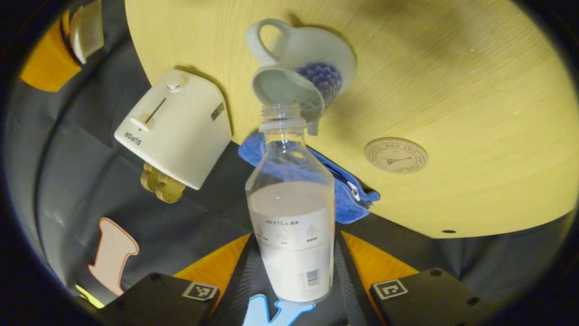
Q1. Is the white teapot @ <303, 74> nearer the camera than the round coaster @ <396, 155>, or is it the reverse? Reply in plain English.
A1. I'd say the white teapot.

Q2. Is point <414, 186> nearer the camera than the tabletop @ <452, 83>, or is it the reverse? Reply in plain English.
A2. I'd say the tabletop @ <452, 83>.

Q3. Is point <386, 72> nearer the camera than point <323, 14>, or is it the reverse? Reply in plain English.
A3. I'd say point <323, 14>.

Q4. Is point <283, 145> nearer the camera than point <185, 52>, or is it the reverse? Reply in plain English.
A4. I'd say point <283, 145>.

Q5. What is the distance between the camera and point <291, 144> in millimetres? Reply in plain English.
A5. Its depth is about 125 mm.

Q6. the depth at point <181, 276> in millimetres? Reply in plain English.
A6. 81 mm or so.

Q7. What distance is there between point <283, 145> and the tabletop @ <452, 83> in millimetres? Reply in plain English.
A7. It comes to 175 mm.

